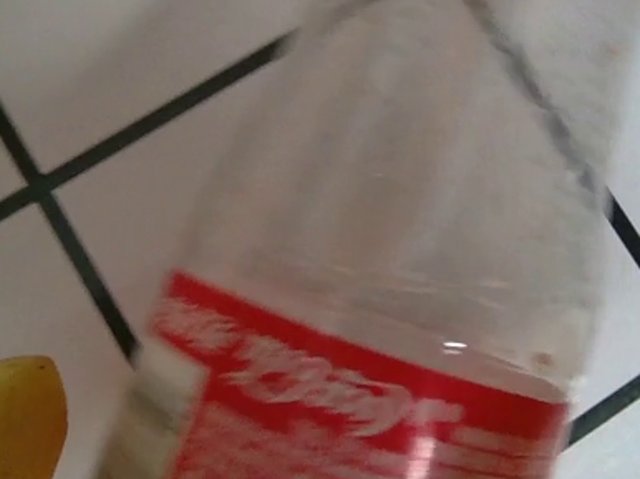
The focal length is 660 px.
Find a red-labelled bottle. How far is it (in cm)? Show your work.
Location: (408, 216)
Endpoints: (261, 102), (604, 209)
Size in pixels = sqrt((604 - 261)**2 + (209 - 102)**2) = 359 px
True size ~ 7.6 cm
Depth = focal length * true size / size in pixels = 660 * 7.6 / 359 = 14.0 cm
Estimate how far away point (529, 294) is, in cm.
13.6
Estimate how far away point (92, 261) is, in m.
0.133
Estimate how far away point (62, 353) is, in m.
0.130
